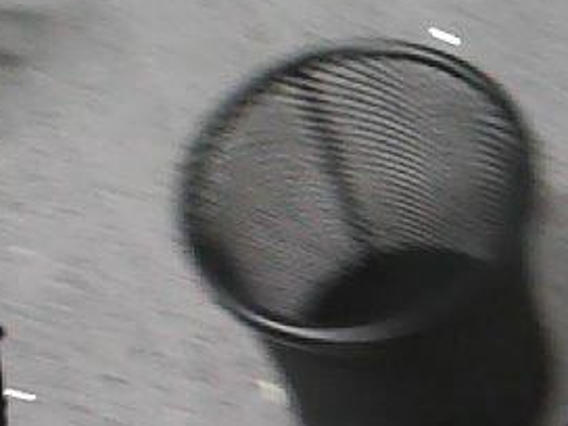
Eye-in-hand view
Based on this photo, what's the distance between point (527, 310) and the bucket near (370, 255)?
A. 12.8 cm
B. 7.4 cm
B. 7.4 cm
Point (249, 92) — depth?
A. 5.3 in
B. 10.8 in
B. 10.8 in
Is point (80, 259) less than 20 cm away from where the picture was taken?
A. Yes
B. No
B. No
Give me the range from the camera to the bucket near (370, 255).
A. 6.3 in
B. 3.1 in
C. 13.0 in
C. 13.0 in
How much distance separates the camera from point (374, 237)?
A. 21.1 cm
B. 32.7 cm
B. 32.7 cm
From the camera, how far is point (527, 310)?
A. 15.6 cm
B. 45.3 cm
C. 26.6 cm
C. 26.6 cm
